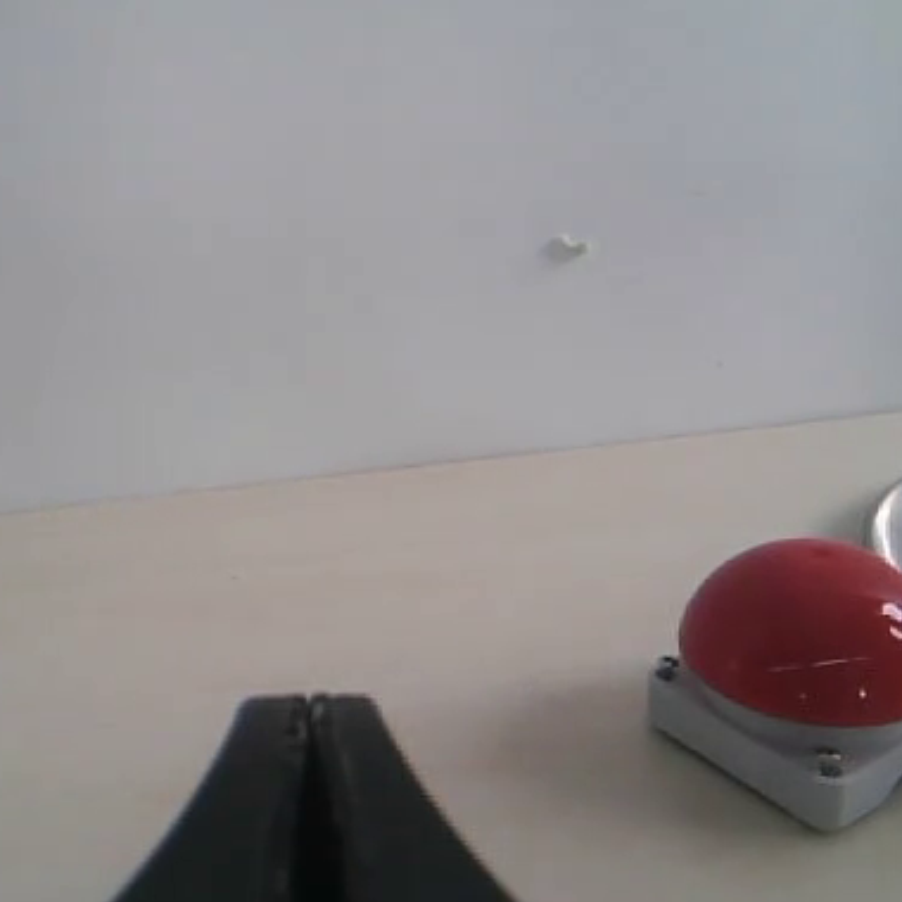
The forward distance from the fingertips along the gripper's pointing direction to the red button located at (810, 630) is 25.6cm.
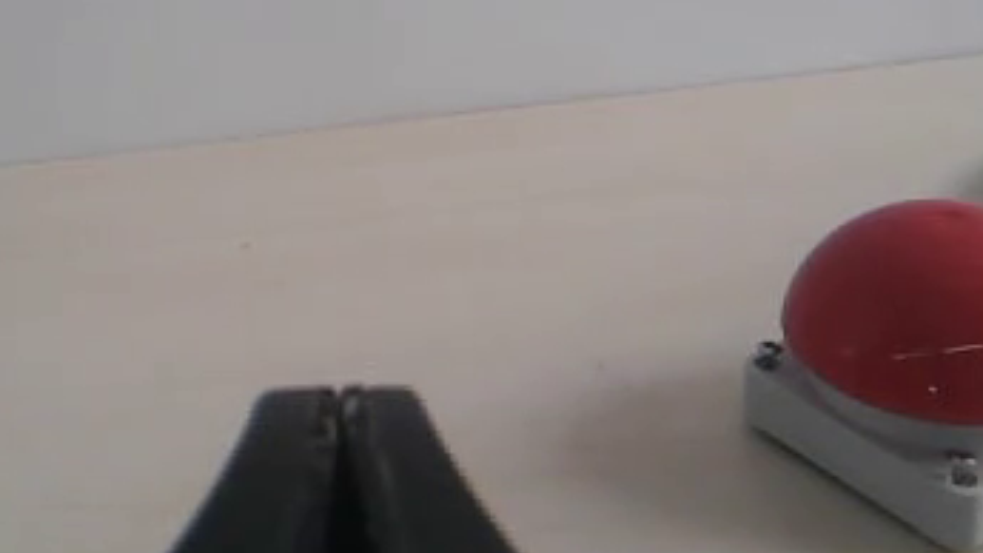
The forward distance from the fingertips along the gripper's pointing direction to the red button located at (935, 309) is 25.6cm.
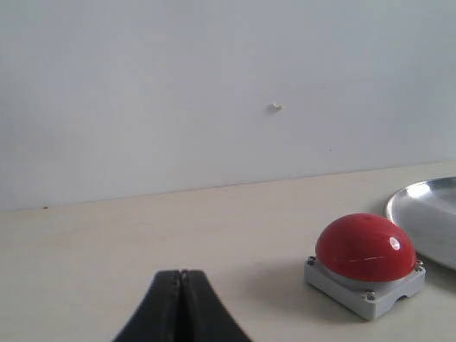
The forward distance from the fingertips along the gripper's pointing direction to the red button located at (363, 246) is 25.6cm.
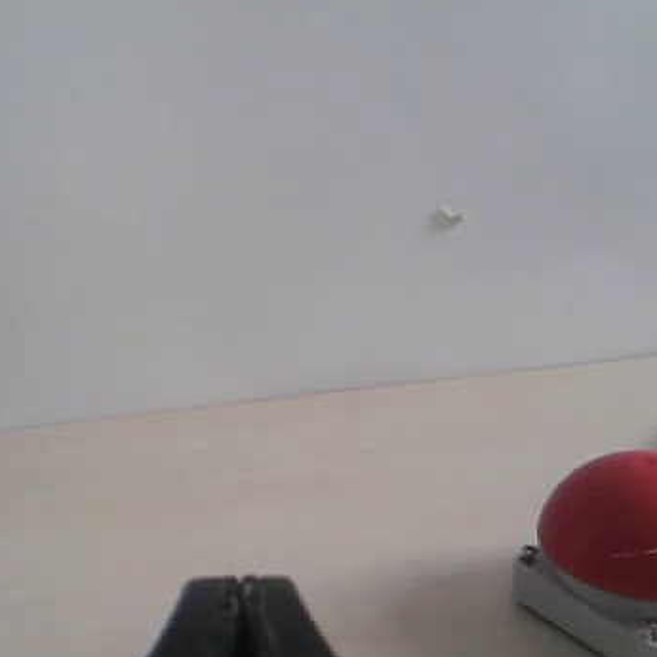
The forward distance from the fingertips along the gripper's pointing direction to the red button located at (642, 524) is 25.6cm.
